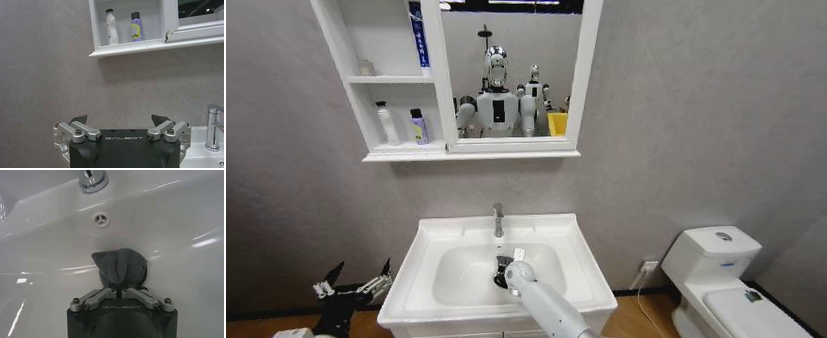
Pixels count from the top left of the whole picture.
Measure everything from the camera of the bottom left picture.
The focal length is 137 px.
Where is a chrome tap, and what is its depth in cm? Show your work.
Position in the image: (91, 179)
Edges: (78, 181), (108, 181)
Apparent size = 108 − 78 = 30 px
Actual size ≈ 4.7 cm
Distance = focal length × actual size / apparent size = 137 × 4.7 / 30 = 21.5 cm
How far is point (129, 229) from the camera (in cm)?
22.2
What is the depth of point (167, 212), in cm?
20.4
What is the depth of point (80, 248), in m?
0.246
